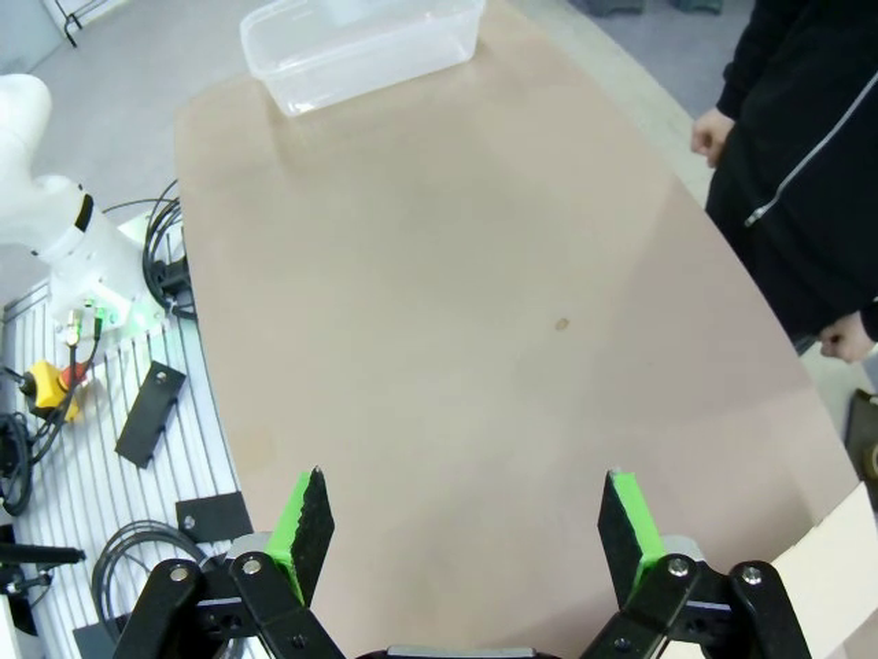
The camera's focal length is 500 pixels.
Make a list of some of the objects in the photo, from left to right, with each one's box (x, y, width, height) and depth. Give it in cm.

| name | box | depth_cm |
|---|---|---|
| black metal plate | [115, 361, 70, 107] | 62.7 |
| black metal plate | [176, 492, 78, 50] | 56.4 |
| clear plastic container | [240, 0, 246, 115] | 70.4 |

